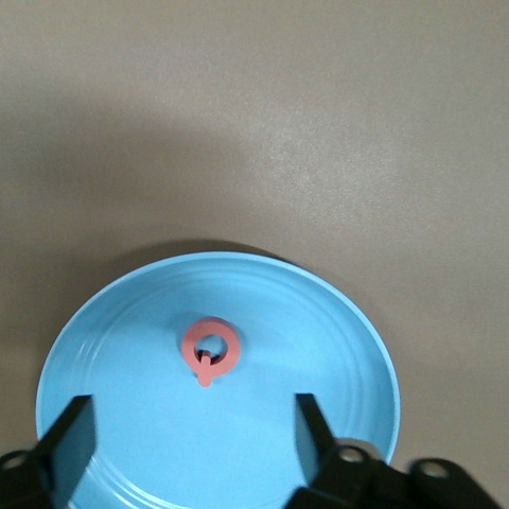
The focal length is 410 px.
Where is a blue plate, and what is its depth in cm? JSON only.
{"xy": [180, 444], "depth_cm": 23.8}
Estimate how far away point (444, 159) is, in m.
0.21
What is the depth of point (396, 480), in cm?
10.5
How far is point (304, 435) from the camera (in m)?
0.13
